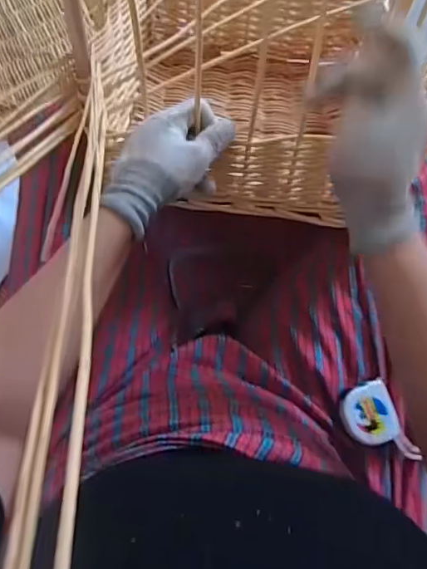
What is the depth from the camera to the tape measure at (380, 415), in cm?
45.7
